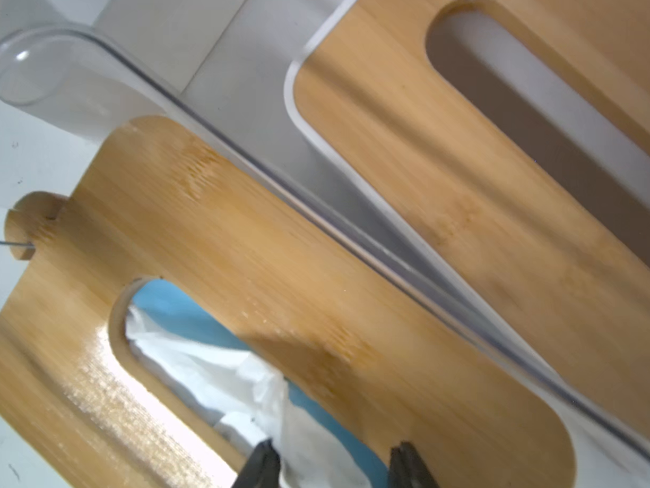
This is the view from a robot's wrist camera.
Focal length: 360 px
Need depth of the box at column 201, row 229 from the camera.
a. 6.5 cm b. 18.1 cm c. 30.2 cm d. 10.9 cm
d
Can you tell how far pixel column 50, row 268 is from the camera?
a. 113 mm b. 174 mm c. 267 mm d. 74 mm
a
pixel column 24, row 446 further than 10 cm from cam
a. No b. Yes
b
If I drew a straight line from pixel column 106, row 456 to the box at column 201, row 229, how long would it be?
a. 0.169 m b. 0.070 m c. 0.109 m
b
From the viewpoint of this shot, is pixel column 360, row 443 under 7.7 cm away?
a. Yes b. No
b
